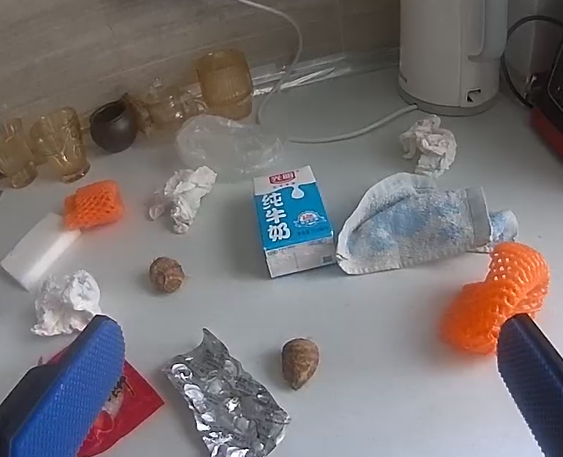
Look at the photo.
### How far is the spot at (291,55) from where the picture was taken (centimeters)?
65.2

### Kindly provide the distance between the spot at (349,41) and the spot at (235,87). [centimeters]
20.5

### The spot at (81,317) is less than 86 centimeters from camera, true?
Yes.

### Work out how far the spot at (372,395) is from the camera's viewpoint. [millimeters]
325

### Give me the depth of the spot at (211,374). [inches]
14.2

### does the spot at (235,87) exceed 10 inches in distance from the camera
Yes.

